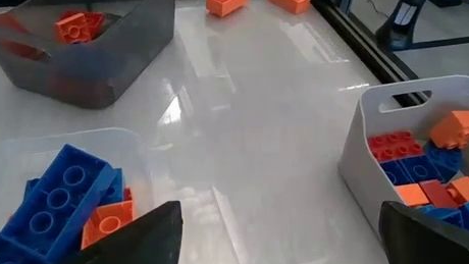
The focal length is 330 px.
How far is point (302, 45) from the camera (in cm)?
47.2
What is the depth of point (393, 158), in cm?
31.3
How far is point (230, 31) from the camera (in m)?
0.480
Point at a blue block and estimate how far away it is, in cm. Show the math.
Pixel: (50, 217)
Edge pixels: (31, 251), (91, 155)
Span in the image = sqrt((91 - 31)**2 + (251 - 155)**2) = 113 px
Actual span ~ 6.4 cm
Depth = focal length * actual span / span in the image = 330 * 6.4 / 113 = 18.7 cm
